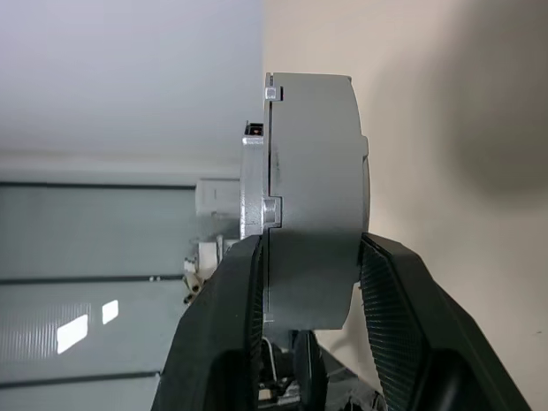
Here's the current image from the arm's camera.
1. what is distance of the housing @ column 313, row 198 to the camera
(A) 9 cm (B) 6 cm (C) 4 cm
(A) 9 cm
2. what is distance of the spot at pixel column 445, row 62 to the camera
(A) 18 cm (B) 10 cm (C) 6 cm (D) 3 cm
(A) 18 cm
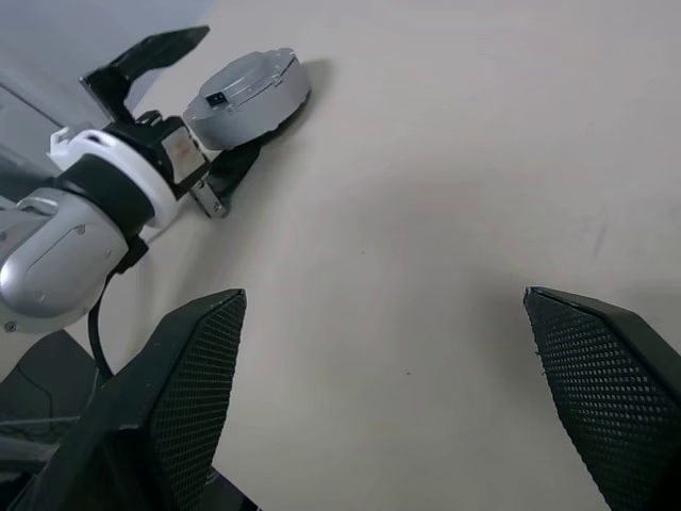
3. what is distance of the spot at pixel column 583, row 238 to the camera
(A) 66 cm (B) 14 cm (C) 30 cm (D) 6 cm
(B) 14 cm
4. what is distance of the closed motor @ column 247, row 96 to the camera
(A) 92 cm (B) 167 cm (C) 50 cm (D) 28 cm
(D) 28 cm
